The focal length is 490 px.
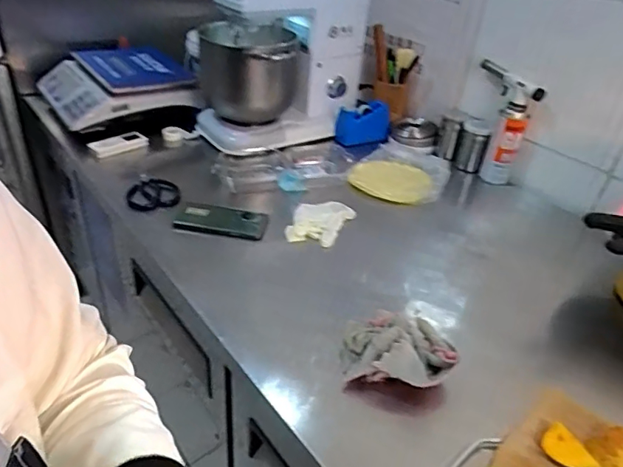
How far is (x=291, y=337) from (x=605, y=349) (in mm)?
553

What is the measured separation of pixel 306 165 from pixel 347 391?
23.18 inches

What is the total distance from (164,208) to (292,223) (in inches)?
9.65

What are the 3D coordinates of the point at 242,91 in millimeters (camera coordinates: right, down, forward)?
(-151, -311, 1072)

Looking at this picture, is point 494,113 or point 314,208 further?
point 494,113

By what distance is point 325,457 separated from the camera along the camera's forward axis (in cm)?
56.0

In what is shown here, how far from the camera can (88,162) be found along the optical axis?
1095 mm

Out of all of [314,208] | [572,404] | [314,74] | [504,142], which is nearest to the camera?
[572,404]

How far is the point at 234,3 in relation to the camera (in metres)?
1.00

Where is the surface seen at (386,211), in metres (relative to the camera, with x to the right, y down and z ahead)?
(0.157, -0.046, 1.027)

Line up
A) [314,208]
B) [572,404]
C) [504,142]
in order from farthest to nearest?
[504,142]
[314,208]
[572,404]

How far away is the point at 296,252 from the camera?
34.60 inches

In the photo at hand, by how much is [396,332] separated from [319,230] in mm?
302

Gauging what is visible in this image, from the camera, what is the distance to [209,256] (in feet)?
2.75

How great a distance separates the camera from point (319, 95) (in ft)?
3.99

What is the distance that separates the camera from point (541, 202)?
41.78 inches

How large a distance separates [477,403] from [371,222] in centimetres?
44.3

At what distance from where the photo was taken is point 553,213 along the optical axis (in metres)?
1.03

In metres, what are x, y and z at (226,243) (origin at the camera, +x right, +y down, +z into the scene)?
(-0.152, 0.018, 0.874)

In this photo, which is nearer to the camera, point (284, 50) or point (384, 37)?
point (284, 50)

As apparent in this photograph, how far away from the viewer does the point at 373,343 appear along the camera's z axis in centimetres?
64.8

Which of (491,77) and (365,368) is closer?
(365,368)

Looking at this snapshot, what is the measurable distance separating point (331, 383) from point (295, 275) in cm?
23.5
